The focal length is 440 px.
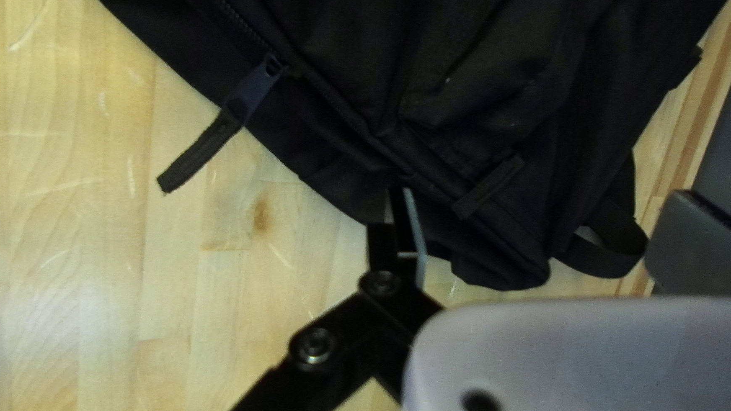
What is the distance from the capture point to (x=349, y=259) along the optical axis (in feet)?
0.976

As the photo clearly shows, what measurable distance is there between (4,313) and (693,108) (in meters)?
0.558

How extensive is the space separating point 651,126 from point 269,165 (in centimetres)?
35.7

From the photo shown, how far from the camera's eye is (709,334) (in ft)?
0.247

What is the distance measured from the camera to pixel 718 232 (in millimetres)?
126

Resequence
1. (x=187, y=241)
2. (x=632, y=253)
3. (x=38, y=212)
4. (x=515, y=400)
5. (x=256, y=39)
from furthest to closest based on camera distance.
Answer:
(x=632, y=253) → (x=187, y=241) → (x=38, y=212) → (x=256, y=39) → (x=515, y=400)

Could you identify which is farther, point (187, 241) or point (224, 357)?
point (224, 357)

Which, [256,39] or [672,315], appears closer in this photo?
[672,315]

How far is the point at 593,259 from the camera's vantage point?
0.325 metres

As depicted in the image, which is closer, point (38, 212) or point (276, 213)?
point (38, 212)

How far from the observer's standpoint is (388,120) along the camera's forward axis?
21.5cm

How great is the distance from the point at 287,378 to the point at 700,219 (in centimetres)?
12.5

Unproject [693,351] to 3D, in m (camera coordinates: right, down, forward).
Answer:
(0.052, 0.023, 0.072)

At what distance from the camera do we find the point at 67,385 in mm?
236

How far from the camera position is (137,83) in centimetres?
20.7

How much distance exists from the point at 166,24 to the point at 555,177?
0.791 ft

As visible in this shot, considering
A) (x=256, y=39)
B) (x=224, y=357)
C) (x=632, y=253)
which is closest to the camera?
(x=256, y=39)

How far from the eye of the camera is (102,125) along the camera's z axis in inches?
8.09

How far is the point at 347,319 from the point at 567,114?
0.236 metres

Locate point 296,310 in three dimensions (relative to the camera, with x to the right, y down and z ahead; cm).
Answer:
(-4.5, 6.9, 29.0)

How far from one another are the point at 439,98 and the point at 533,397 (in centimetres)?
16.6

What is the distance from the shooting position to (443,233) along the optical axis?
0.268 metres

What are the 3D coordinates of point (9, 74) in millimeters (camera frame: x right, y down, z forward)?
(-151, -56, 184)
